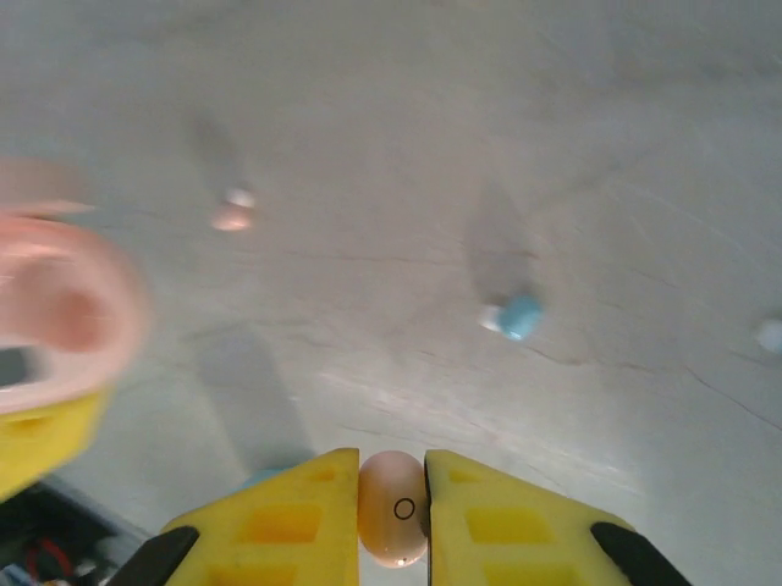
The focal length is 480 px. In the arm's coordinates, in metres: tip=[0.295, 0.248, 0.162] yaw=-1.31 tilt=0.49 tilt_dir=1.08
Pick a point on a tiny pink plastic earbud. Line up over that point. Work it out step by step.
Tiny pink plastic earbud: pixel (392, 509)
Going straight down, the gripper lands at: (392, 475)
Offset right in the picture ≈ 0.004 m
Offset up in the picture ≈ -0.001 m
Picture right, in the arm's axes = (cos(yaw), sin(yaw)) = (cos(-1.31), sin(-1.31)) = (0.258, -0.966)
Picture up, in the arm's axes = (-sin(yaw), cos(yaw)) = (0.966, 0.258)
Move = offset right * picture right + offset up * picture up = 0.004 * (0.258, -0.966) + (-0.001) * (0.966, 0.258) = (0.000, -0.004) m
Goal = tip + move = (0.295, 0.248) + (0.000, -0.004) = (0.295, 0.244) m
Distance to move = sqrt(0.000^2 + (-0.004)^2) = 0.004 m
Lined up before moving (within 0.02 m)? 0.004 < 0.02, so yes
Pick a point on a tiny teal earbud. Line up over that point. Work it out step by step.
Tiny teal earbud: pixel (518, 315)
Going straight down, the gripper lands at: (392, 475)
Offset right in the picture ≈ 0.008 m
Offset up in the picture ≈ 0.007 m
Picture right, in the arm's axes = (cos(yaw), sin(yaw)) = (cos(-1.31), sin(-1.31)) = (0.258, -0.966)
Picture up, in the arm's axes = (-sin(yaw), cos(yaw)) = (0.966, 0.258)
Move = offset right * picture right + offset up * picture up = 0.008 * (0.258, -0.966) + 0.007 * (0.966, 0.258) = (0.009, -0.006) m
Goal = tip + move = (0.295, 0.248) + (0.009, -0.006) = (0.304, 0.242) m
Distance to move = sqrt(0.009^2 + (-0.006)^2) = 0.011 m
Lined up before moving (within 0.02 m)? 0.011 < 0.02, so yes
